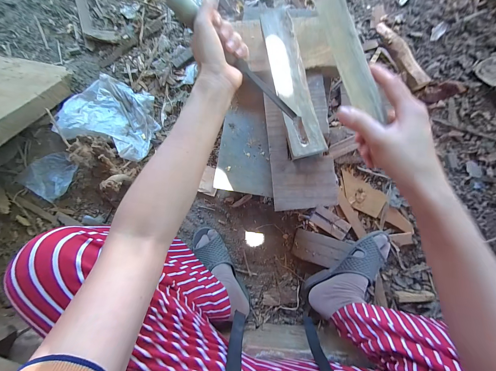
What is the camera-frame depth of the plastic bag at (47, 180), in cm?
63.5
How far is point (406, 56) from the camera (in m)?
0.597
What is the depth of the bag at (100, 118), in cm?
61.8
